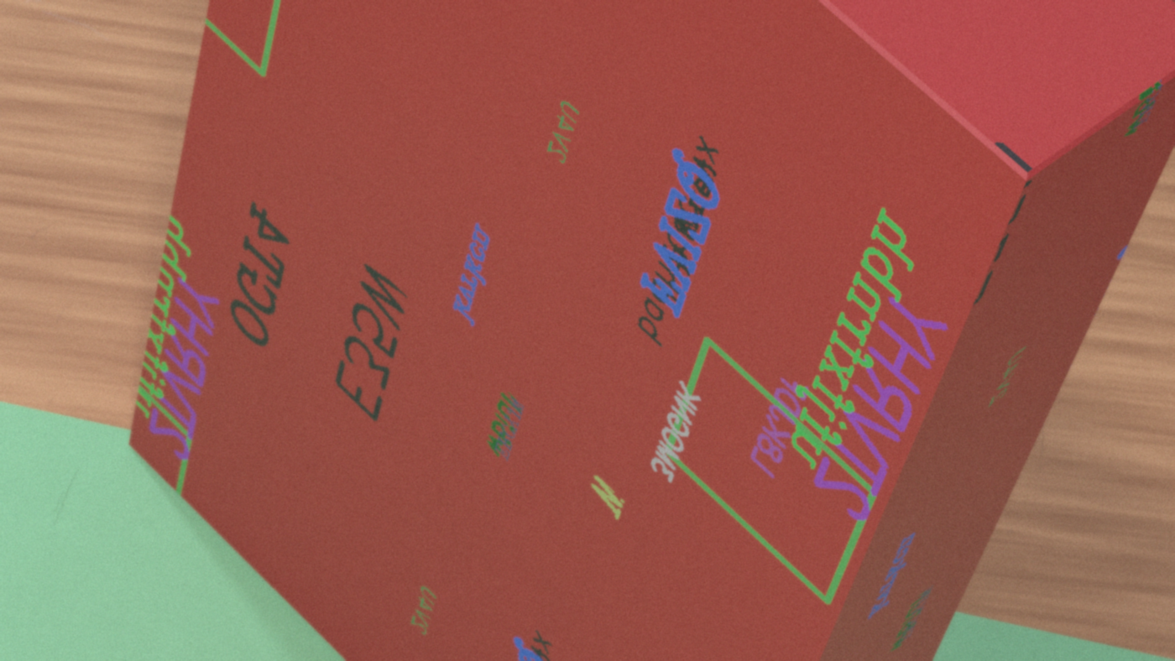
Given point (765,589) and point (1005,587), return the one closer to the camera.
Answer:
point (765,589)
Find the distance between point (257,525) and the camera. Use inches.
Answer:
roughly 37.0 in
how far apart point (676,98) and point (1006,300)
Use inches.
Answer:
roughly 2.8 in
